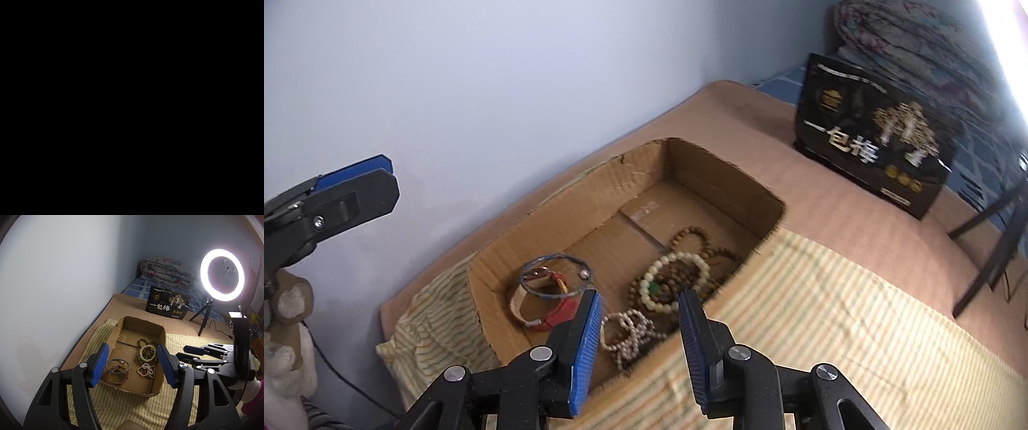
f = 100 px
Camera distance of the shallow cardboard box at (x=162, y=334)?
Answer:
Around 0.361 m
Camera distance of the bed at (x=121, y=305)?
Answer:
Around 0.567 m
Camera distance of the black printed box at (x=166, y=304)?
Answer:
Around 0.520 m
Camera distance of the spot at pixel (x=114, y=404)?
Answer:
Around 0.195 m
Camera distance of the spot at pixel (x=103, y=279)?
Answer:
Around 0.452 m
